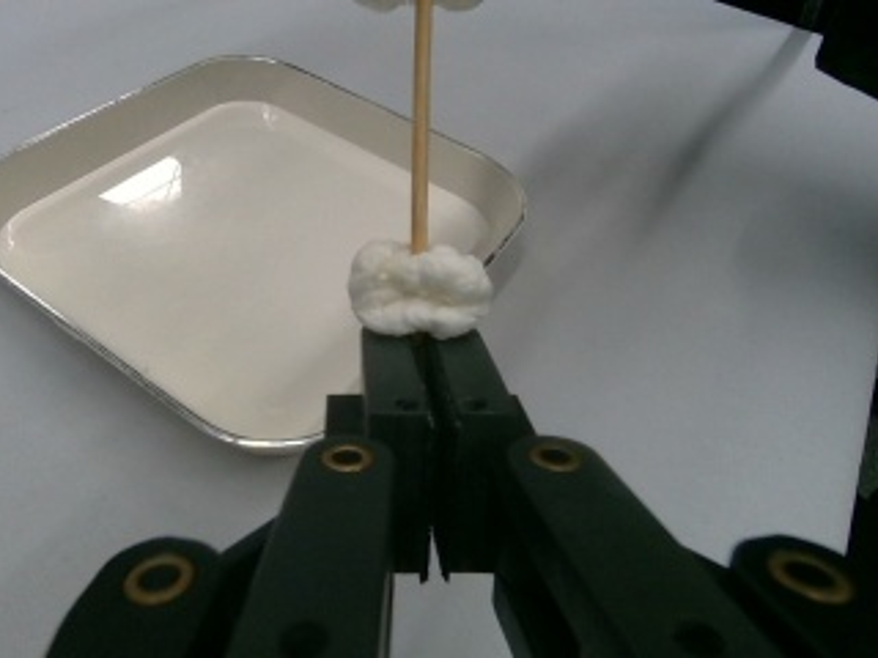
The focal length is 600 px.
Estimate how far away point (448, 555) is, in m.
0.08
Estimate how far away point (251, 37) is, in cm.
30.7
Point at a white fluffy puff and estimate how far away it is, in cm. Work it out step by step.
Pixel: (426, 291)
Edge pixels: (349, 283), (488, 296)
Size in pixels = sqrt((488 - 349)^2 + (296 - 283)^2) = 140 px
Real size ≈ 2.5 cm
Distance from the camera = focal length * real size / size in pixels = 600 * 2.5 / 140 = 10.7 cm
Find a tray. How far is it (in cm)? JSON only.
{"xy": [174, 220], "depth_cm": 21.0}
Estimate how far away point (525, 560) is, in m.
0.07
